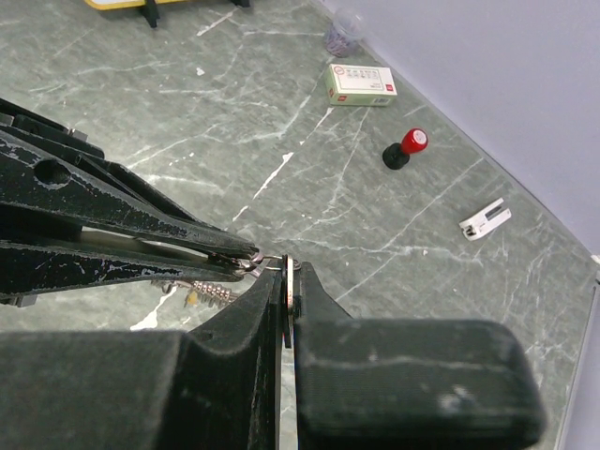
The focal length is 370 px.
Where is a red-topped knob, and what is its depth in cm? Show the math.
Position in the image: (415, 141)
Endpoints: (402, 141), (427, 141)
Apparent span = 427 − 402 = 25 px
Real span ≈ 3.7 cm
Depth = focal length × real span ÷ apparent span = 370 × 3.7 ÷ 25 = 54.8 cm
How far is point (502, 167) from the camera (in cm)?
71.0
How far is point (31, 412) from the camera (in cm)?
3.0
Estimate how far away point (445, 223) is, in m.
0.615
